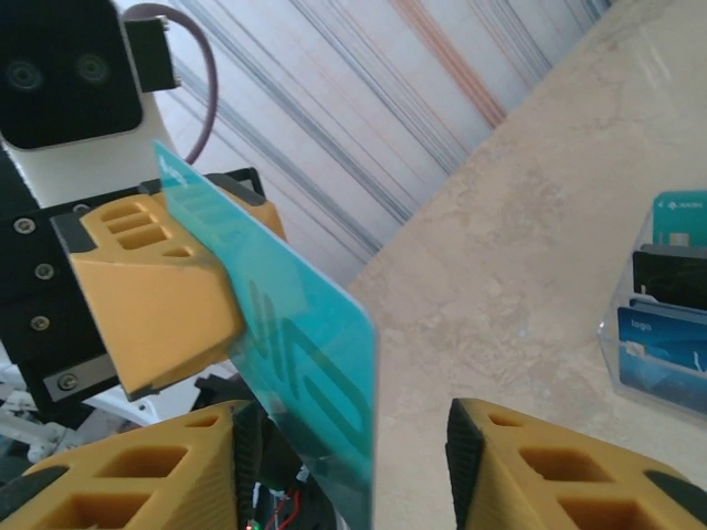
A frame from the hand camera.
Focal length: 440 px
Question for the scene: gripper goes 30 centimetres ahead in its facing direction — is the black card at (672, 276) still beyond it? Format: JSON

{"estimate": false}

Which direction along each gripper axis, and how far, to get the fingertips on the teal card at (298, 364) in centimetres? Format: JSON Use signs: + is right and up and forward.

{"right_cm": -0.9, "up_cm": 2.4, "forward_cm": -1.1}

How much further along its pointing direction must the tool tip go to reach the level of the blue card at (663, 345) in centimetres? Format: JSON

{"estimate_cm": 14.1}

